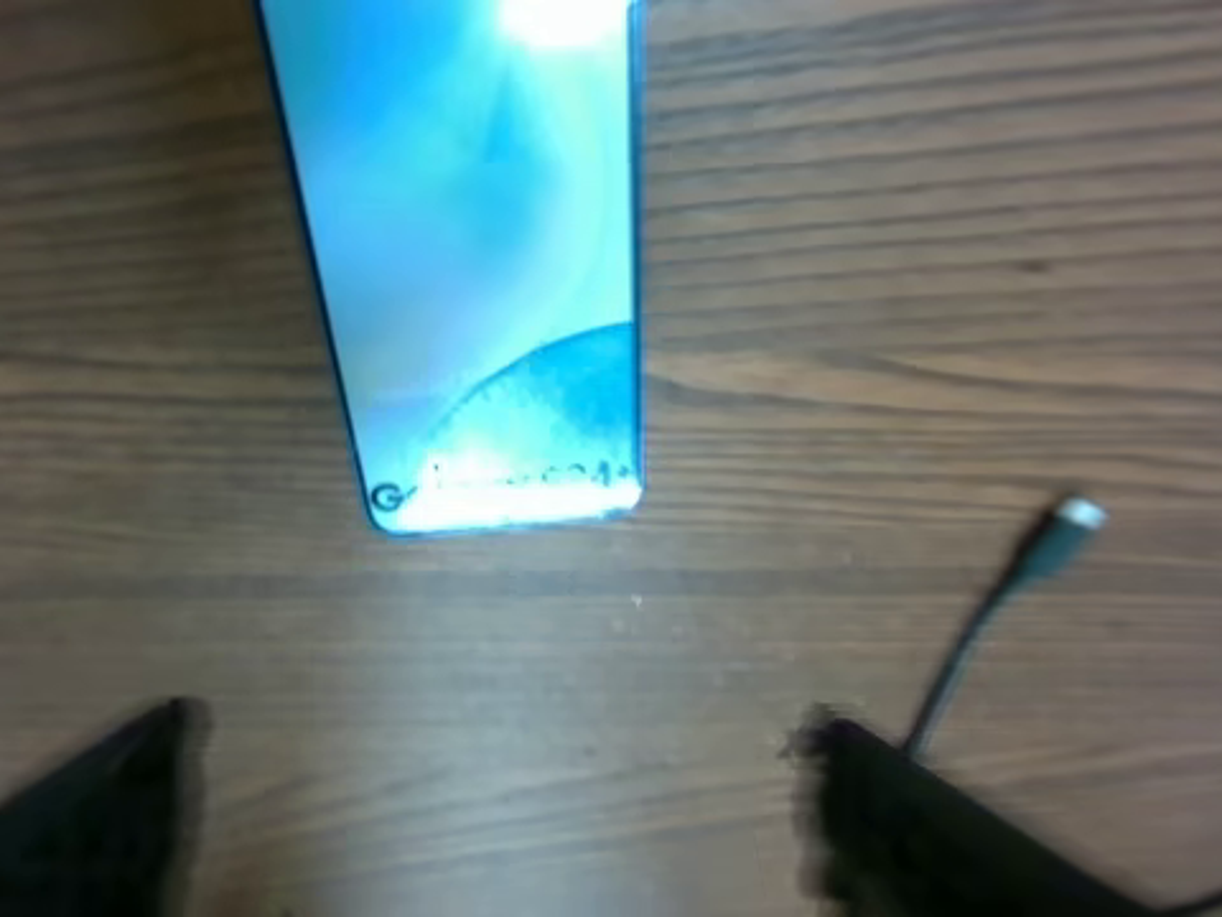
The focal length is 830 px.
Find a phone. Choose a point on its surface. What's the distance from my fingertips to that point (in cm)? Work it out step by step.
Where the fingertips would meet: pixel (503, 753), depth ≈ 9.5 cm
Phone: pixel (454, 100), depth ≈ 16.5 cm
Forward = object depth − fingertip depth = 16.5 − 9.5 = 7.0 cm
Right of the fingertips ≈ -1.0 cm
Down from the fingertips ≈ -10.6 cm
Straight-line distance = √(forward² + right² + down²) = √(7.0² + (-1.0)² + (-10.6)²) = 12.7 cm
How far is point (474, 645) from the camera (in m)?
0.262
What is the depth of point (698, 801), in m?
0.313
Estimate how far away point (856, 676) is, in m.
0.282
